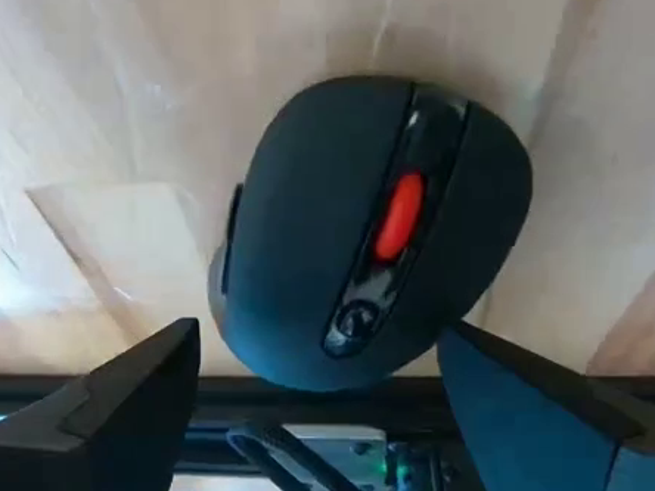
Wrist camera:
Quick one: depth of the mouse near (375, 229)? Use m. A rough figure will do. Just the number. 0.09
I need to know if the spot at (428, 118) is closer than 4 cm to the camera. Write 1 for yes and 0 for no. 0
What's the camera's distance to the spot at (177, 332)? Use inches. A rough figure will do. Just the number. 4
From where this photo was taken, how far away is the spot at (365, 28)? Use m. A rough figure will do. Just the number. 0.09
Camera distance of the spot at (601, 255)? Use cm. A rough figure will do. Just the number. 13
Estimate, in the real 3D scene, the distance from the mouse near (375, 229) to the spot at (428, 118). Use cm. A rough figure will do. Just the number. 2
